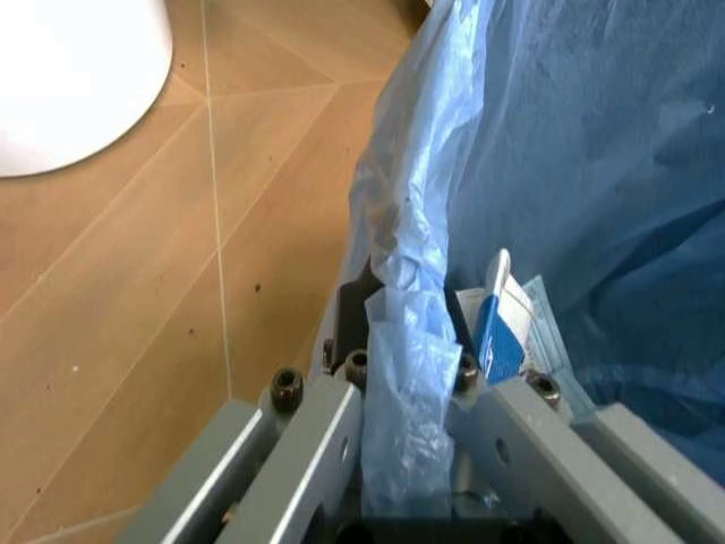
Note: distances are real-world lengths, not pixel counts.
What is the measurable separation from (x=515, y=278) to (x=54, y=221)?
0.525m

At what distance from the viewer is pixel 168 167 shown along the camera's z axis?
49.3 centimetres

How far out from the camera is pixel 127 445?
0.368 m

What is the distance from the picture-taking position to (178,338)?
41.2 cm

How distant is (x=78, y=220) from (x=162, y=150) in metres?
0.122

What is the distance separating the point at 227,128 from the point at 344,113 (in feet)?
0.578

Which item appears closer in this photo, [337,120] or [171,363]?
[171,363]

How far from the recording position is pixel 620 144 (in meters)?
0.174

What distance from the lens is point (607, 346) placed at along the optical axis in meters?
0.230

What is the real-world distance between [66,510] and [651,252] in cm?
49.6

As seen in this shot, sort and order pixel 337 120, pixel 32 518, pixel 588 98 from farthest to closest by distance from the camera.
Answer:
pixel 337 120 > pixel 32 518 > pixel 588 98

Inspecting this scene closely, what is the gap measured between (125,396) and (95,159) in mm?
257

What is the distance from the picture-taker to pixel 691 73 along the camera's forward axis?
0.148 metres

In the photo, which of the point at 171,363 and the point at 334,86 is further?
the point at 334,86

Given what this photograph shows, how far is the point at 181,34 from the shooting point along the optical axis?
58.7 cm

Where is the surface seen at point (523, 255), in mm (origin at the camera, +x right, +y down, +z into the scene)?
(99, -8, 219)

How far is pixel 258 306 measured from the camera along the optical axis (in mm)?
437

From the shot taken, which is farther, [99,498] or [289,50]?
[289,50]

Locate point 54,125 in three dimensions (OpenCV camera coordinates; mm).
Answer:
(-357, -130, 421)

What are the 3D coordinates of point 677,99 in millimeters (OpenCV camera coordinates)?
(136, -56, 154)

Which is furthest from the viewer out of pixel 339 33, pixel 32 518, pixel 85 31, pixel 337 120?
pixel 339 33

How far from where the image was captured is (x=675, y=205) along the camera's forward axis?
0.181 metres

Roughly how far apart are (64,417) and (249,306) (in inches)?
7.93
